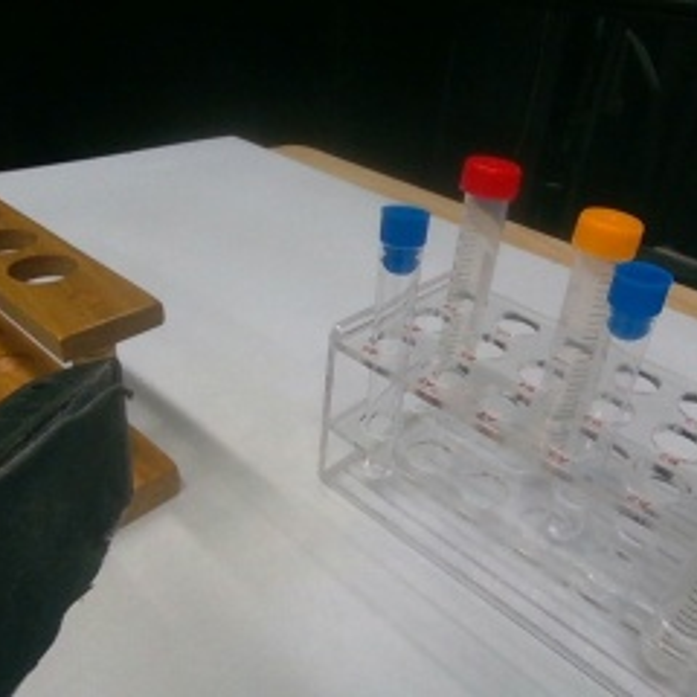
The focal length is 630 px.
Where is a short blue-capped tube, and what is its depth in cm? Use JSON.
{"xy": [405, 219], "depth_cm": 20.3}
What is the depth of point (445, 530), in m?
0.242
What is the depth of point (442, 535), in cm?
24.0
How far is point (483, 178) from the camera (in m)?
0.226
